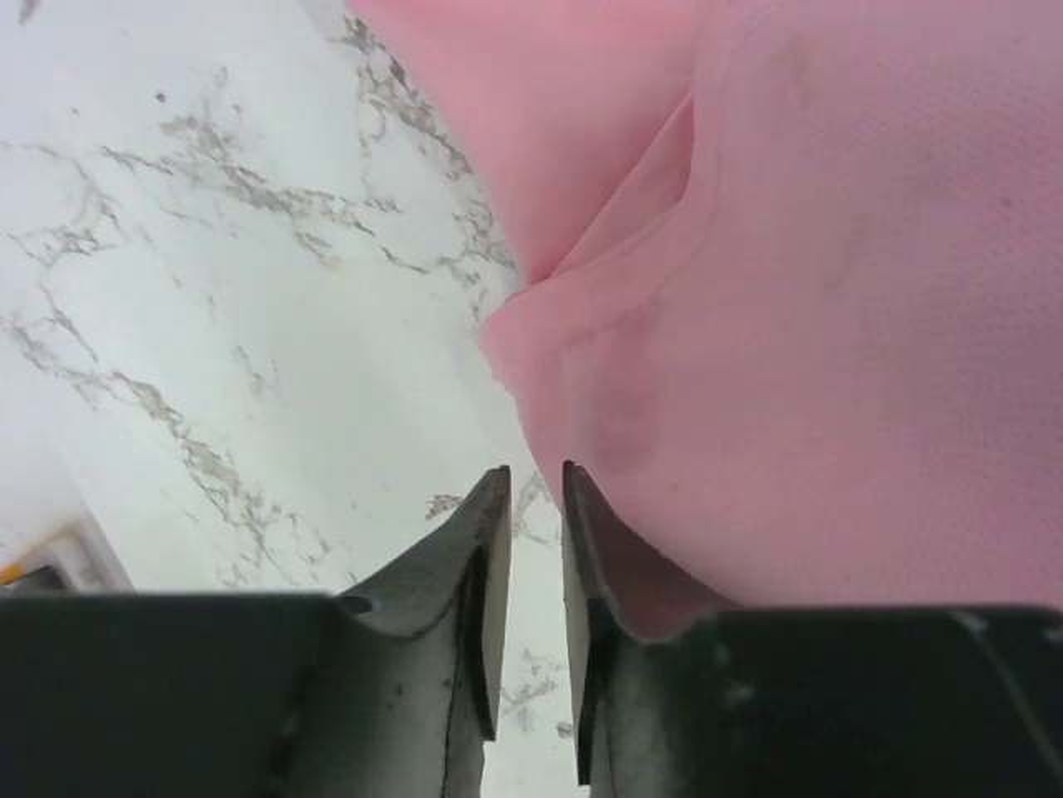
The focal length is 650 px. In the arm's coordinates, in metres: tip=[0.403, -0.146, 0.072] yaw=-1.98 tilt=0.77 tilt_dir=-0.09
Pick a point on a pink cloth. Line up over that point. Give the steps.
Pink cloth: at (781, 216)
Spot straight below the gripper: (581, 440)
Gap right in the picture ≈ 0.053 m
Gap up in the picture ≈ 0.062 m
Picture right, in the arm's axes = (cos(yaw), sin(yaw)) = (cos(-1.98), sin(-1.98)) = (-0.398, -0.917)
Picture up, in the arm's axes = (-sin(yaw), cos(yaw)) = (0.917, -0.398)
Move = gap right × picture right + gap up × picture up = 0.053 × (-0.398, -0.917) + 0.062 × (0.917, -0.398) = (0.036, -0.073) m
Target = tip + move = (0.403, -0.146) + (0.036, -0.073) = (0.439, -0.219) m
Length of the move = √(0.036² + (-0.073)²) = 0.081 m
Already lined up (within 0.02 m)? 0.081 ≥ 0.02, so no
